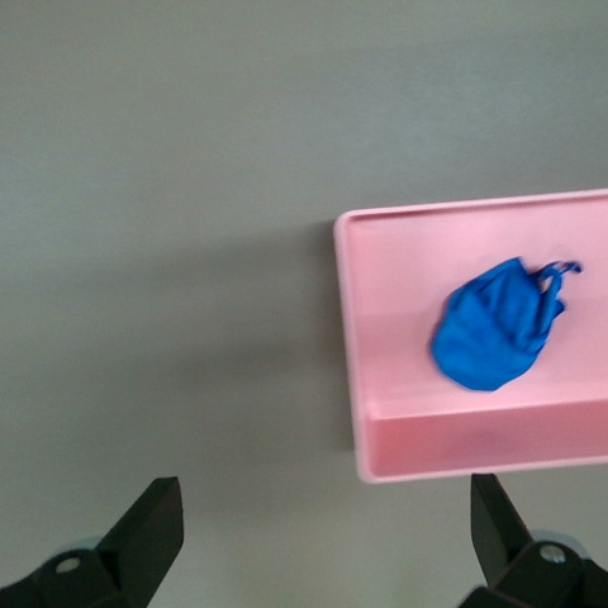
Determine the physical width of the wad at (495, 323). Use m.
0.097 meters

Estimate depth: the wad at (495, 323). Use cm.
48.4 centimeters

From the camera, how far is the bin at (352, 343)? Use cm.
42.1 centimeters

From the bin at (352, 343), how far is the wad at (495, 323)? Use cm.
15.5 centimeters

